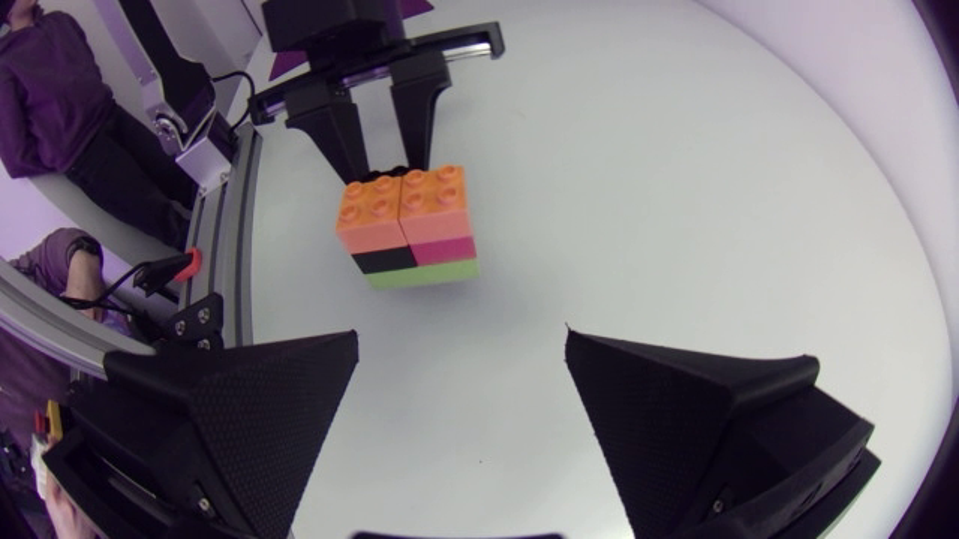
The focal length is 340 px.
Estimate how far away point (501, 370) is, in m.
0.215
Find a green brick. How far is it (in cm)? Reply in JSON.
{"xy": [460, 270], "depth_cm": 17.9}
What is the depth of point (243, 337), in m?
0.247
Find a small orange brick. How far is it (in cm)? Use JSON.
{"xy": [435, 210], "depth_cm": 15.0}
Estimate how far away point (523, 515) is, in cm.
16.5
